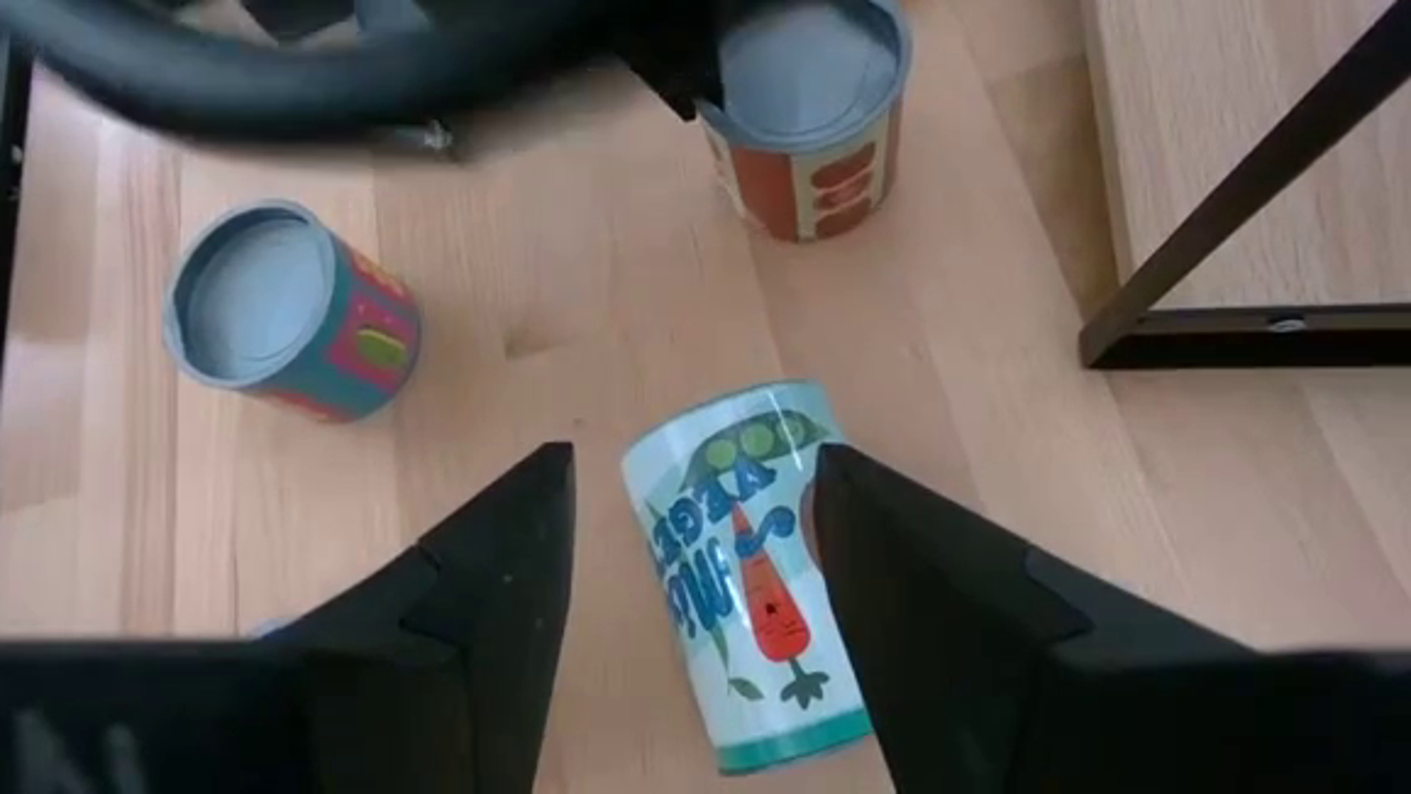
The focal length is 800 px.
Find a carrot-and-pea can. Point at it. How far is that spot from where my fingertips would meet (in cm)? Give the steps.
Where the fingertips would meet: pixel (706, 490), depth ≈ 10.9 cm
Carrot-and-pea can: pixel (743, 575), depth ≈ 18.7 cm
Ahead = object depth - fingertip depth = 18.7 - 10.9 = 7.8 cm
Right of the fingertips ≈ 1.6 cm
Down from the fingertips ≈ 3.3 cm
Distance = √(ahead² + right² + down²) = √(7.8² + 1.6² + 3.3²) = 8.6 cm
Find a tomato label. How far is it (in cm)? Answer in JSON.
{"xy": [804, 147], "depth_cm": 21.7}
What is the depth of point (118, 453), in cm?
31.5
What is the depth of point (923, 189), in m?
0.270
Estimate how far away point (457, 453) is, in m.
0.280
